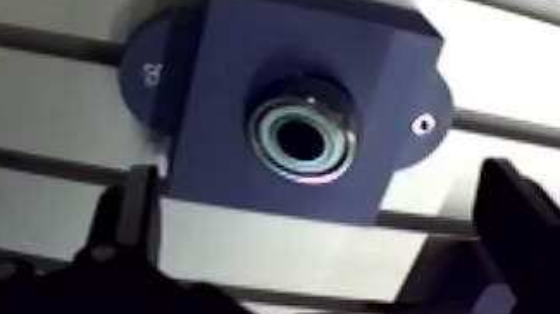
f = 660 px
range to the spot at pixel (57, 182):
24.2 cm
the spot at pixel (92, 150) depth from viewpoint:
23.5 cm
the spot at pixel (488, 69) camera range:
23.8 cm
